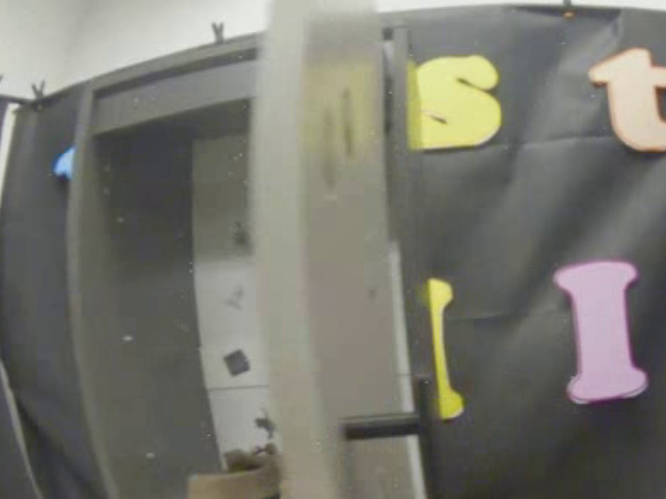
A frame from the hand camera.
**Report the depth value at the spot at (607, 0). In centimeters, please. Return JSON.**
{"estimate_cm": 98.5}

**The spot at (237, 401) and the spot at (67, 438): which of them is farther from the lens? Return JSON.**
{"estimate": "spot at (67, 438)"}

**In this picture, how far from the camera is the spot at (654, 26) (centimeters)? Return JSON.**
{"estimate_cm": 94.8}

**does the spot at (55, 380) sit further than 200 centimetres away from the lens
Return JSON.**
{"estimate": false}

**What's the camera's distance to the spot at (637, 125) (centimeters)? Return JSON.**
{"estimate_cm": 92.8}

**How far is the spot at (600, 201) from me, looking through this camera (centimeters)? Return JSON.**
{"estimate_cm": 95.1}

